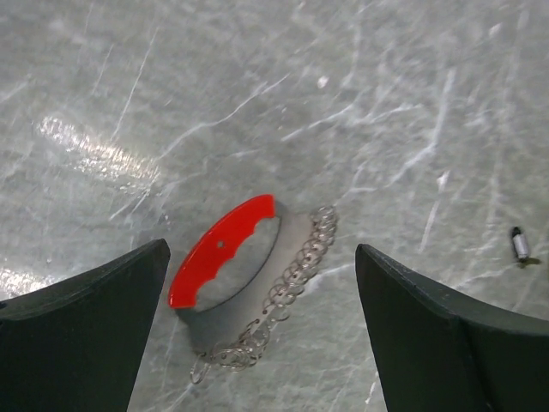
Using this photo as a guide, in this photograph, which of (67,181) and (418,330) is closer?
(418,330)

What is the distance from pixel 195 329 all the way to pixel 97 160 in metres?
0.147

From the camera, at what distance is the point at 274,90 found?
0.287 meters

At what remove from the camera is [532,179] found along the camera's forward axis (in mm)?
433

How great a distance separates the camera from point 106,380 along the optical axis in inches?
3.84

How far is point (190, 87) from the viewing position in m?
0.259

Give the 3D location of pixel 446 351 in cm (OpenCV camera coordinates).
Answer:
(3.7, 3.1, 7.1)

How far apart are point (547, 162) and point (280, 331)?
425mm

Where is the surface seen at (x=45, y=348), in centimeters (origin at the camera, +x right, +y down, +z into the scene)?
(-4.9, 3.0, 7.1)

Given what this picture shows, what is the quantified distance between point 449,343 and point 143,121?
240 mm

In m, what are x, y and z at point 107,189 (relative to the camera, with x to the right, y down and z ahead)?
(-0.119, -0.014, 0.239)

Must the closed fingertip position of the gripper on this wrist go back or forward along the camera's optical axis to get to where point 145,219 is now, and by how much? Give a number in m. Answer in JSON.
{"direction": "forward", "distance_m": 0.101}

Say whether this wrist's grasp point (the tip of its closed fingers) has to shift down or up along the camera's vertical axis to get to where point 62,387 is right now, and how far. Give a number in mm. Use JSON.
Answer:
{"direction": "down", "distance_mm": 25}

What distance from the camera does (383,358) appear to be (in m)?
0.117

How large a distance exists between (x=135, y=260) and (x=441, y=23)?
0.399 m

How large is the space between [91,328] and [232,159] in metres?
0.199

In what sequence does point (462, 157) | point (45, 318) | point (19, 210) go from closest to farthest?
point (45, 318) < point (19, 210) < point (462, 157)

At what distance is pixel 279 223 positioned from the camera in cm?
29.3

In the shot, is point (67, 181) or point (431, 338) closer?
point (431, 338)

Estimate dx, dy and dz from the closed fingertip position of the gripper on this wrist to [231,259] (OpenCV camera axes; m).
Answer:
(-0.029, 0.025, 0.127)

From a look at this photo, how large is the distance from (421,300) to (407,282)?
12mm

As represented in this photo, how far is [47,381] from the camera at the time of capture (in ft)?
0.240

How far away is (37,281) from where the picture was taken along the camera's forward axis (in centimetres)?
22.4

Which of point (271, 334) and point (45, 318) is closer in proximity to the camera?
point (45, 318)

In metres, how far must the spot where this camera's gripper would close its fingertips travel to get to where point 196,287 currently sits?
0.133

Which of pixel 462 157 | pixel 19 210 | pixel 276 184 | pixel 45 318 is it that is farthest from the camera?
pixel 462 157

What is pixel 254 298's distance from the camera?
0.286 m
